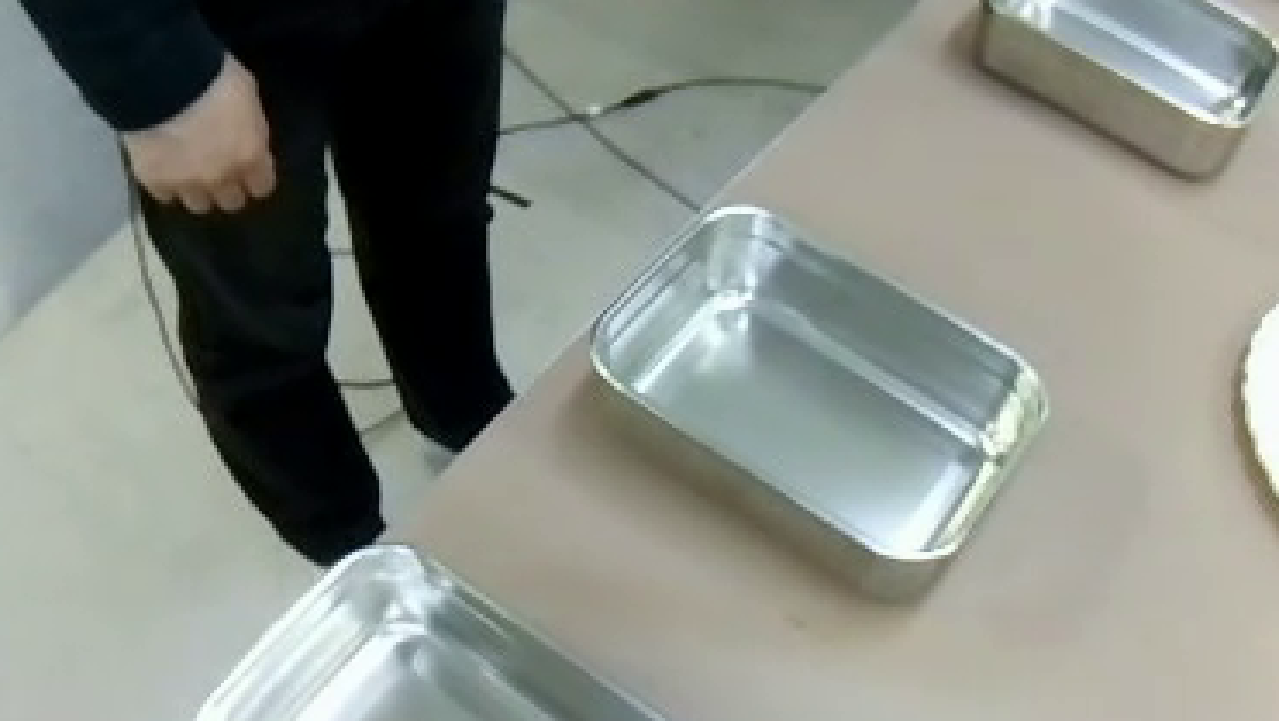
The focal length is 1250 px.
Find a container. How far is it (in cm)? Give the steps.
Location: (794, 381)
Opposite edges: (645, 277), (987, 505)
Size in pixels = sqrt((987 - 645)^2 + (505 - 277)^2) = 411 px
Actual size: about 18.8 cm
Distance = focal length * actual size / size in pixels = 1250 * 18.8 / 411 = 57.2 cm
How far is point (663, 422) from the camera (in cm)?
52.2
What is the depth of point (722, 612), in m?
0.54
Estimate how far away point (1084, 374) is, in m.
0.61
